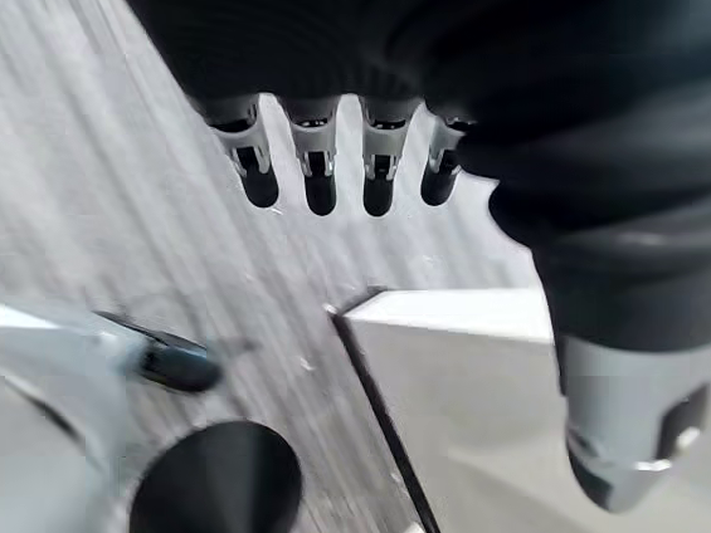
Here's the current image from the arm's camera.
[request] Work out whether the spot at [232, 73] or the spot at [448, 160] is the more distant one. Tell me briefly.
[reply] The farther one is the spot at [448, 160].
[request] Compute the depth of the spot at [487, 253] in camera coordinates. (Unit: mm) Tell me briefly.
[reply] It's 884 mm away.
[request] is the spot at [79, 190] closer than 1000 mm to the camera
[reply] yes
